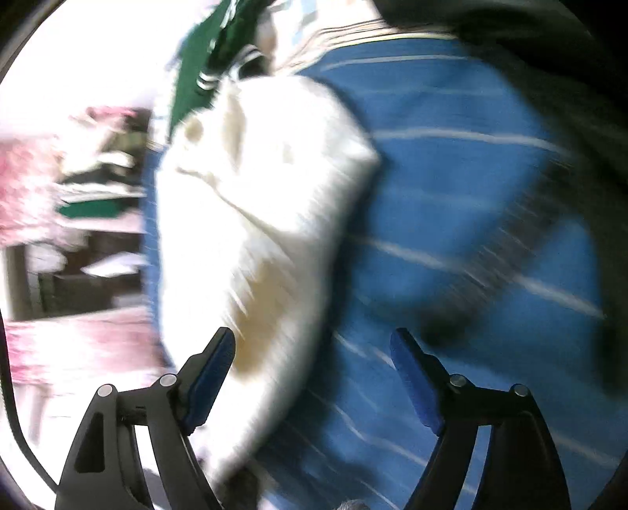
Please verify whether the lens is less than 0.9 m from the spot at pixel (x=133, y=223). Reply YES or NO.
NO

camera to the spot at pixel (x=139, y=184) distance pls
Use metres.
The depth is 1.530 m.

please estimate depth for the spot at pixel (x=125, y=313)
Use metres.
The spot at pixel (x=125, y=313) sits about 1.776 m away.

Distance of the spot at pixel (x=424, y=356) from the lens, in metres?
I'd say 0.087 m.

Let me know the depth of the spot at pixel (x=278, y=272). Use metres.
Roughly 0.151 m.

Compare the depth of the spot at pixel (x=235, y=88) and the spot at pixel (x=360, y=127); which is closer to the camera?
It looks like the spot at pixel (x=360, y=127) is nearer.

